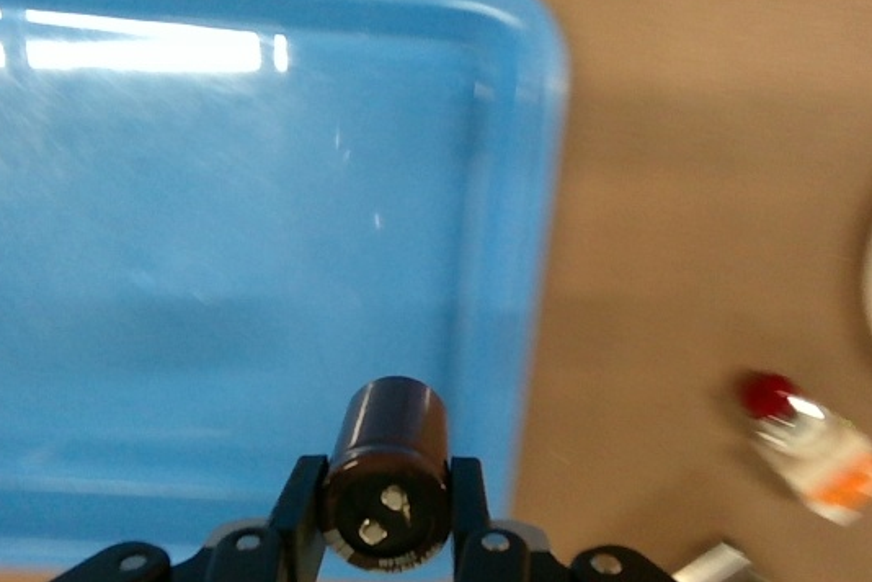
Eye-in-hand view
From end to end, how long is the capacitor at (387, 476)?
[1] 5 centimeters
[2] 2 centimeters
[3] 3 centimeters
[1]
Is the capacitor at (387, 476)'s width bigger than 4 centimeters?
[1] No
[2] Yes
[1]
